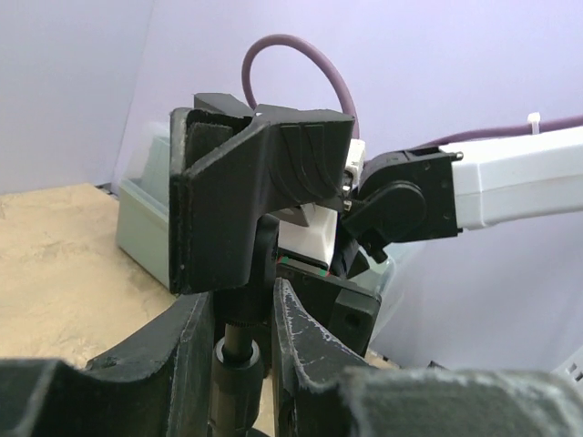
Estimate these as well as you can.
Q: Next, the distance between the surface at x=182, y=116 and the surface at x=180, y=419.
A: approx. 6.8 centimetres
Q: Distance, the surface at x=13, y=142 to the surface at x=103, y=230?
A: approx. 19.9 centimetres
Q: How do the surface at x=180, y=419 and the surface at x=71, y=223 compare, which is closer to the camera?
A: the surface at x=180, y=419
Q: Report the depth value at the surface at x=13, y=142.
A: approx. 59.9 centimetres
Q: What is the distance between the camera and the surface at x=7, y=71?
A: approx. 54.4 centimetres
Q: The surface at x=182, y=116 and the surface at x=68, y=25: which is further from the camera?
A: the surface at x=68, y=25
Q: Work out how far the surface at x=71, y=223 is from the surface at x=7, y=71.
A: approx. 24.4 centimetres
